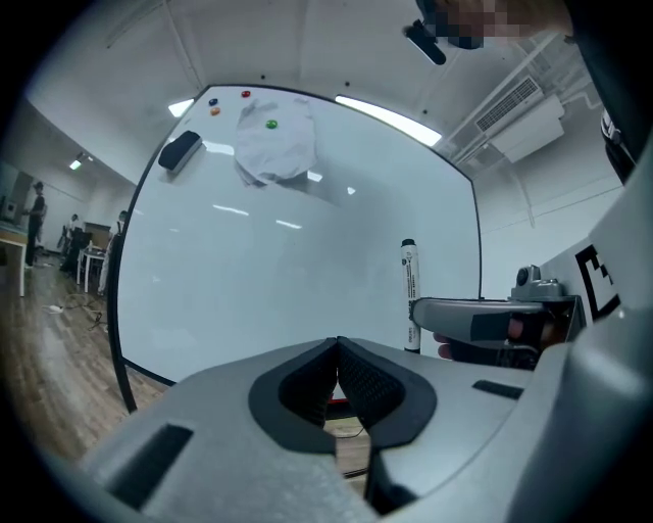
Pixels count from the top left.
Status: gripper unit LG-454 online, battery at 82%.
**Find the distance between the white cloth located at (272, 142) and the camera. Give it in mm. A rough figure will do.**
That's 318 millimeters.

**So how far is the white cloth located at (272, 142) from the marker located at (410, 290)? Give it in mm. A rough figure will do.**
Just about 435 millimeters.

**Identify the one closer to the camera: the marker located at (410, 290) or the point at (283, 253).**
The marker located at (410, 290), I think.

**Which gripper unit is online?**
The gripper unit online is LG-454.

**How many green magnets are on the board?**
There is one green magnet.

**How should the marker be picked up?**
Grip it gently around the barrel.

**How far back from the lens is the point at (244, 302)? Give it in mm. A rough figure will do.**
Maybe 282 millimeters.

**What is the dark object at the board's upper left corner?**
A whiteboard eraser.

